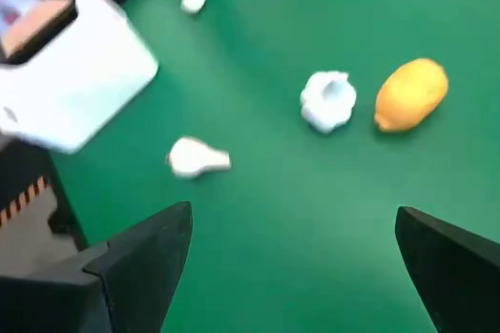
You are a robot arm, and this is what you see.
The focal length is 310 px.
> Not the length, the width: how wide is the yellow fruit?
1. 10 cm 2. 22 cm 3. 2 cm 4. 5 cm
4.
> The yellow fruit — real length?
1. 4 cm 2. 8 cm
2.
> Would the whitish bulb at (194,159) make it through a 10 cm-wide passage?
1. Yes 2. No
1.
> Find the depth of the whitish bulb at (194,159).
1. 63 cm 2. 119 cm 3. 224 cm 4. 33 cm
4.
